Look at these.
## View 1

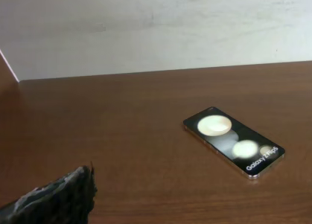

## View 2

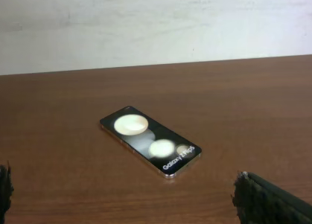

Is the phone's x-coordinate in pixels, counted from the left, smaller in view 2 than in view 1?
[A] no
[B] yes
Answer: [B] yes
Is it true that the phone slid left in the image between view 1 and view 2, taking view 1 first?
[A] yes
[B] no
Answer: [A] yes
